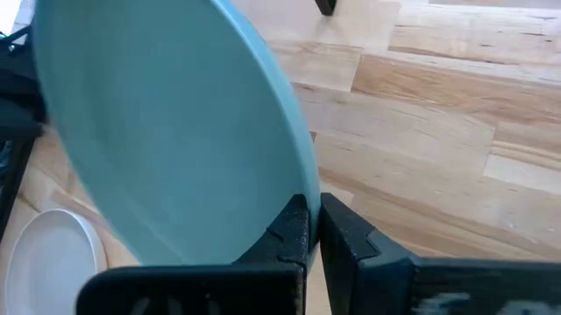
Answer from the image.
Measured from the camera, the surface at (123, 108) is 158 millimetres away.
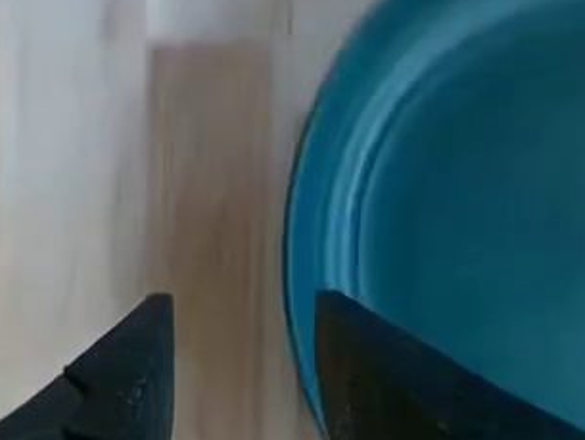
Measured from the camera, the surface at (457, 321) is 190 millimetres away.
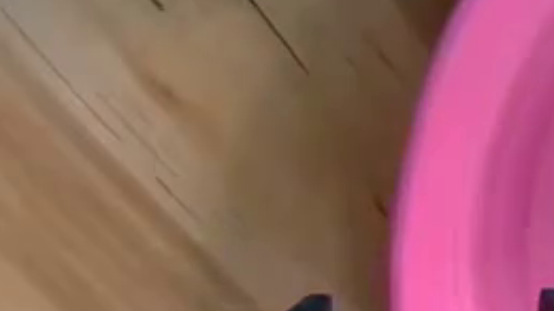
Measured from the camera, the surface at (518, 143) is 128 millimetres away.
